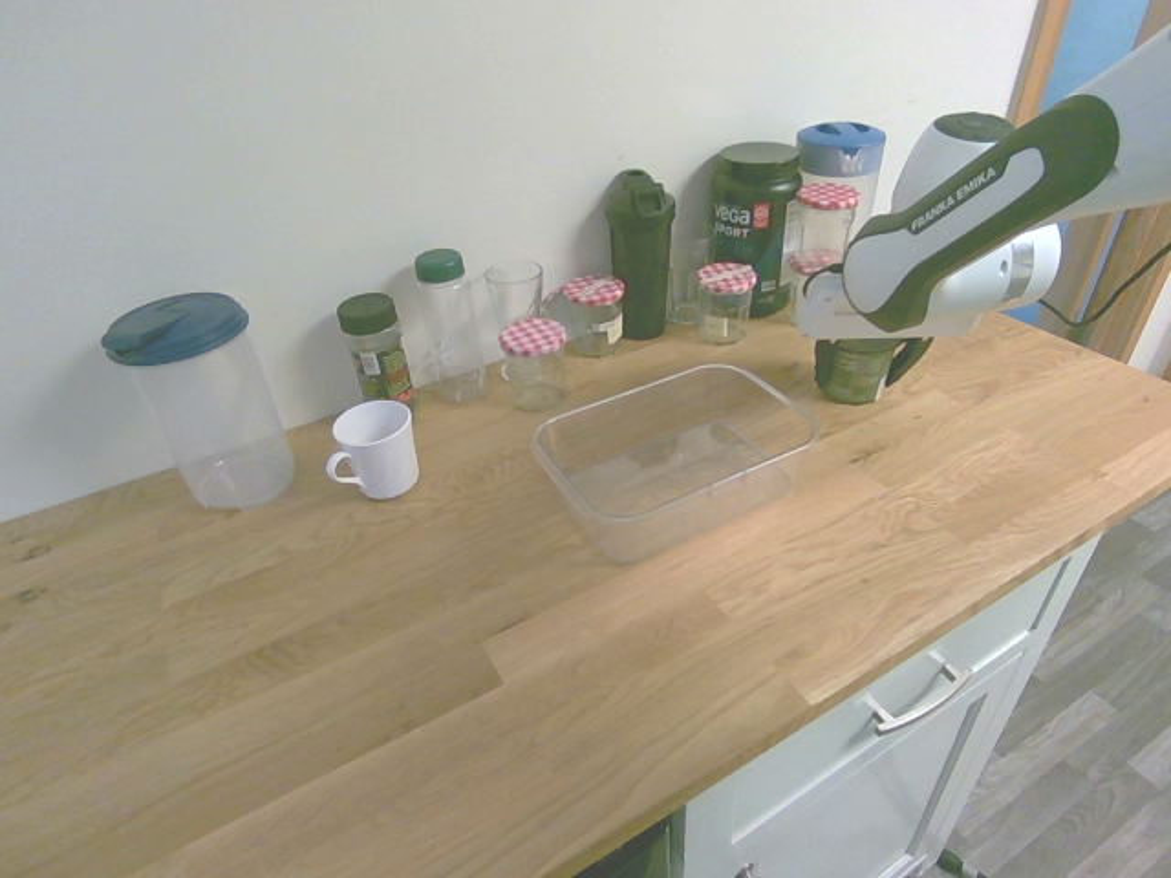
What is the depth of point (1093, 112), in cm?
42.2
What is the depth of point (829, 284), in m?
0.758
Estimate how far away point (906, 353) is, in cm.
84.8
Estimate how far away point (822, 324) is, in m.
0.792
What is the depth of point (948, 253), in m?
0.526
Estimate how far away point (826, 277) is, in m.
0.756
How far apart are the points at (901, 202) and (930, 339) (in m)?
0.211
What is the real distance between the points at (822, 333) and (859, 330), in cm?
4.0
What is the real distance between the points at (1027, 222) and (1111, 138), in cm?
6.5
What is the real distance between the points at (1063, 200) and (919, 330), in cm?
36.3
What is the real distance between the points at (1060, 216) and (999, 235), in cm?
3.5
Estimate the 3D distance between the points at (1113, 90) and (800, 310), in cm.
38.9
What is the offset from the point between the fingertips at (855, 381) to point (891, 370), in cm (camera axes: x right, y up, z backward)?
4.1, 1.3, 1.2
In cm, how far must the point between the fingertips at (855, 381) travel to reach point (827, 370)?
5.8
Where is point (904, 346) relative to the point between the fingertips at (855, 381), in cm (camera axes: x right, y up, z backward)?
4.1, 3.7, 4.8
